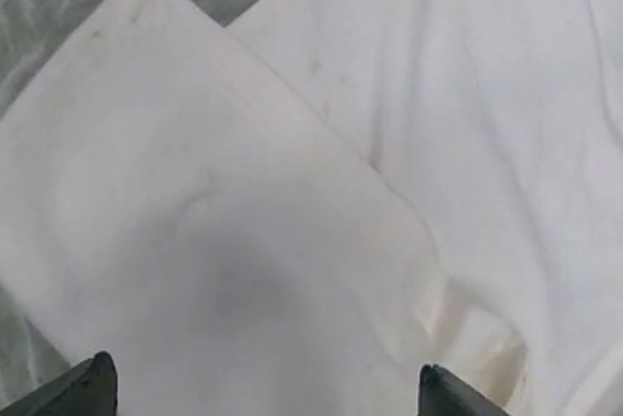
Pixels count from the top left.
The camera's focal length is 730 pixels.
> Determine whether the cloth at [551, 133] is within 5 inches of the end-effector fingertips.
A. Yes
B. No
B
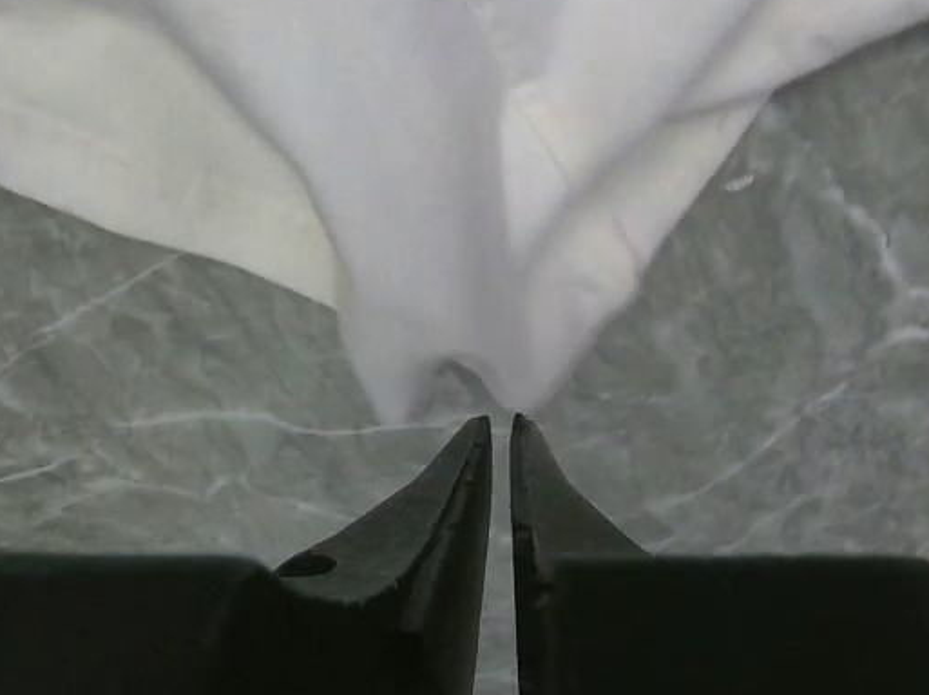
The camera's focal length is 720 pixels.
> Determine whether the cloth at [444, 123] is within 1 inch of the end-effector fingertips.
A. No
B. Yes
A
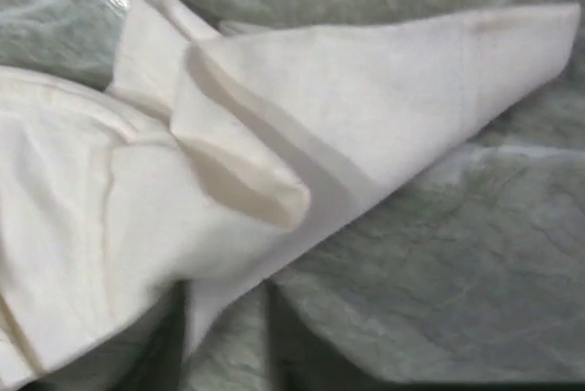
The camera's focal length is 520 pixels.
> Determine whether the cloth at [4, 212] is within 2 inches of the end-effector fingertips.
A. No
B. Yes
A
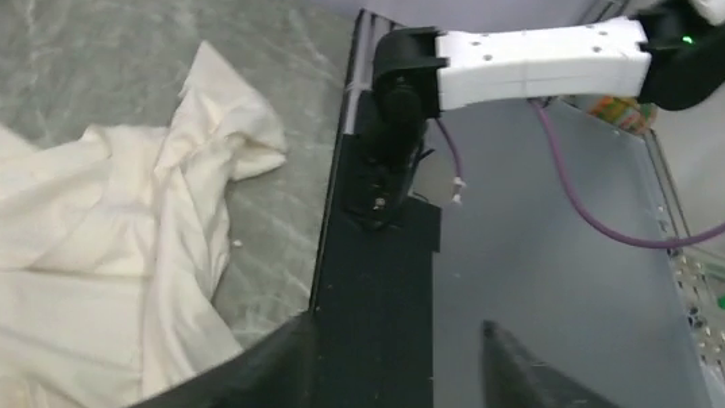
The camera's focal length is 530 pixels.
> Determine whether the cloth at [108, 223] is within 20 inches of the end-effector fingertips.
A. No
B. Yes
B
